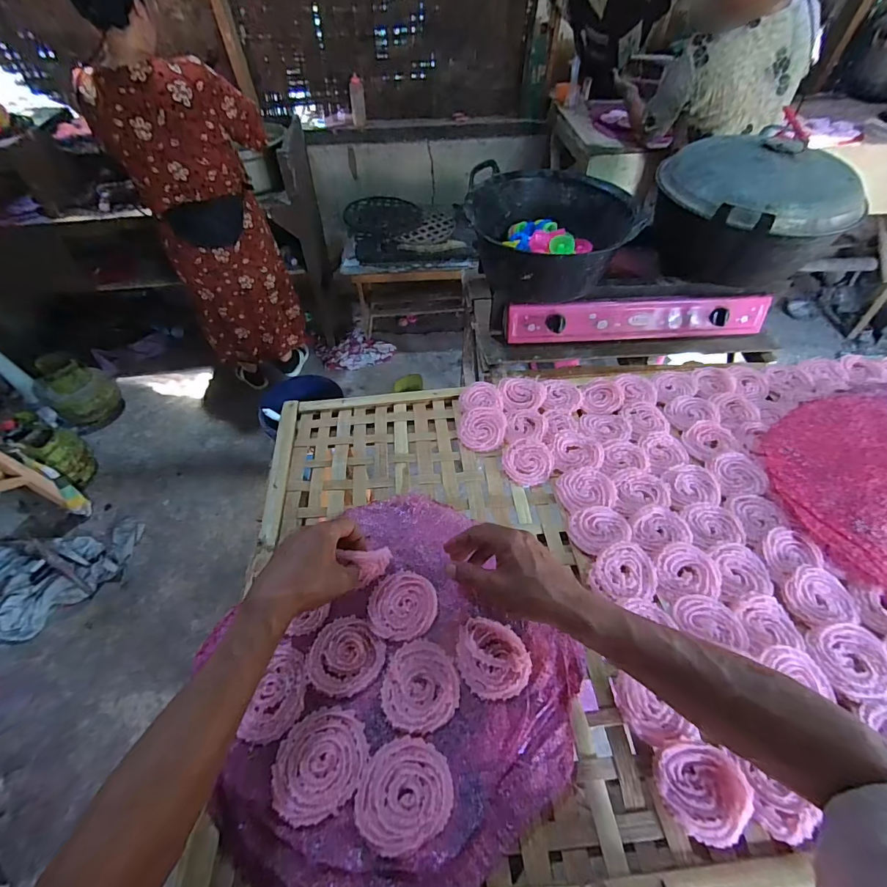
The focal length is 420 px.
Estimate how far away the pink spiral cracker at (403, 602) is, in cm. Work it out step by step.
Edge pixels: (367, 607), (438, 607)
Real size: about 8.0 cm
Size in the image = 438 - 367 = 71 px
Distance = focal length * real size / size in the image = 420 * 8.0 / 71 = 47.3 cm
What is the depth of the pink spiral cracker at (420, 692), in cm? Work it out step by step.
Edge pixels: (420, 639), (420, 734)
Real size: about 9.5 cm
Size in the image = 734 - 639 = 95 px
Distance = focal length * real size / size in the image = 420 * 9.5 / 95 = 42.0 cm
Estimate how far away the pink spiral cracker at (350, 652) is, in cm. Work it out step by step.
Edge pixels: (347, 616), (347, 697)
Real size: about 8.5 cm
Size in the image = 697 - 616 = 81 px
Distance = focal length * real size / size in the image = 420 * 8.5 / 81 = 44.1 cm
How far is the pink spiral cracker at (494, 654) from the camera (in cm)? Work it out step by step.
Edge pixels: (491, 619), (491, 701)
Real size: about 8.5 cm
Size in the image = 701 - 619 = 82 px
Distance = focal length * real size / size in the image = 420 * 8.5 / 82 = 43.5 cm
